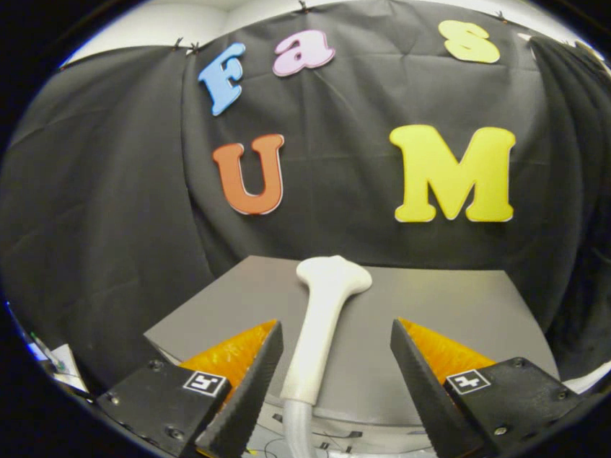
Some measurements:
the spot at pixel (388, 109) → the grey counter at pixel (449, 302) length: 60.8 cm
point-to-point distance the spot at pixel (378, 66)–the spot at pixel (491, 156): 47.0 cm
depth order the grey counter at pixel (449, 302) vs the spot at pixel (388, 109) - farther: The spot at pixel (388, 109)
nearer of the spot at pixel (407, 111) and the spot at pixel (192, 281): The spot at pixel (407, 111)
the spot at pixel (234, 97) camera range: 72.6 cm
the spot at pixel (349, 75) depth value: 56.4 cm
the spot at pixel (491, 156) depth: 47.9 cm
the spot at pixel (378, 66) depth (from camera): 51.8 cm
